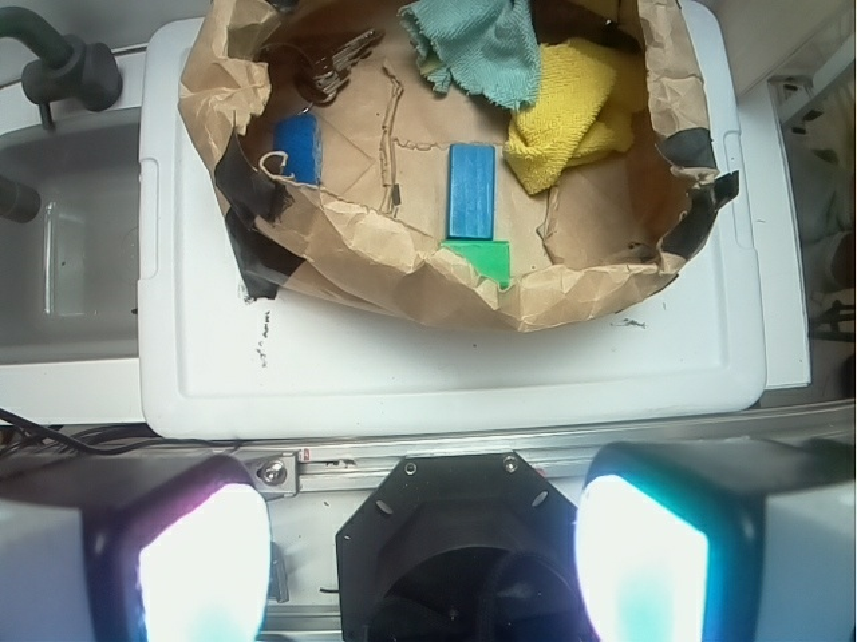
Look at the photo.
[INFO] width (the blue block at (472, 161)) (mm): 28
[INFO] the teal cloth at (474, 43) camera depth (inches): 10.4
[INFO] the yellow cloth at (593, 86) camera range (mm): 245
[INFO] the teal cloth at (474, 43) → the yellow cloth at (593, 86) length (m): 0.077
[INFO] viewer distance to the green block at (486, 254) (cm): 27.0
